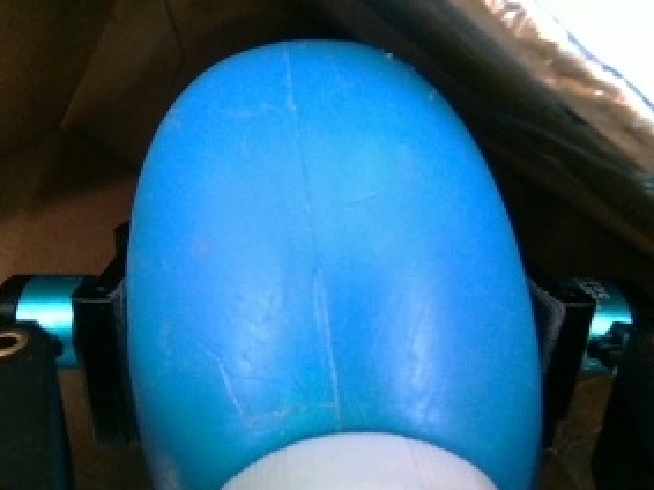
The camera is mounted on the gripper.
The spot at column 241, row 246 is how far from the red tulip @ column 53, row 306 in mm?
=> Not in the image.
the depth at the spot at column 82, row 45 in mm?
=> 169
